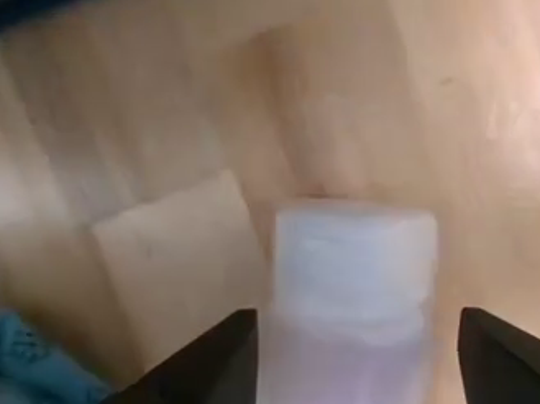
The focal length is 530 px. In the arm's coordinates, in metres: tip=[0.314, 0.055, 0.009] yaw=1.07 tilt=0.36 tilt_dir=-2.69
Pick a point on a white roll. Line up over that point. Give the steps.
White roll: pixel (348, 362)
Where the gripper would land: (360, 330)
Error right in the image ≈ -0.002 m
Error up in the image ≈ -0.008 m
Image right, in the arm's axes = (cos(yaw), sin(yaw)) = (cos(1.07), sin(1.07)) = (0.480, 0.877)
Image up, in the arm's axes = (-sin(yaw), cos(yaw)) = (-0.877, 0.480)
Move = error right · image right + error up · image up = -0.002 · (0.480, 0.877) + (-0.008) · (-0.877, 0.480) = (0.006, -0.006) m
Target = tip + move = (0.314, 0.055) + (0.006, -0.006) = (0.320, 0.049) m
Length of the move = √(0.006² + (-0.006)²) = 0.008 m
Lined up before the move (within 0.02 m)? 0.008 < 0.02, so yes
